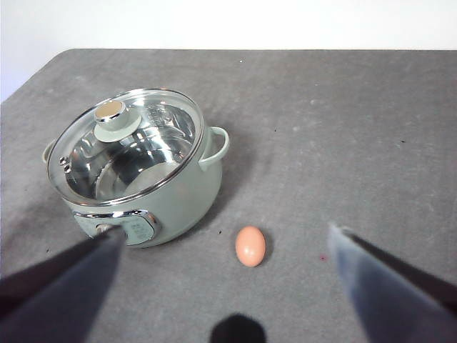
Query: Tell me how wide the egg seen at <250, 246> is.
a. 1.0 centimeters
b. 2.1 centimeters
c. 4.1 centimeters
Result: c. 4.1 centimeters
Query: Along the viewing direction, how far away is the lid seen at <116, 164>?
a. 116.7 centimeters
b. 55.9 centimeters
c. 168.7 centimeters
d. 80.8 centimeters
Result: b. 55.9 centimeters
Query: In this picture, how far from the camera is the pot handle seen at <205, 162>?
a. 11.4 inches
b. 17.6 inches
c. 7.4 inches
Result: b. 17.6 inches
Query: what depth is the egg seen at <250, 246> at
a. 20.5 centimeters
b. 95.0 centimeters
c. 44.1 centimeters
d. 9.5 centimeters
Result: c. 44.1 centimeters
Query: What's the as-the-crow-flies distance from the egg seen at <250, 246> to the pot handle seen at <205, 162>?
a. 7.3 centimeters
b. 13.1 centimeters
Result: b. 13.1 centimeters
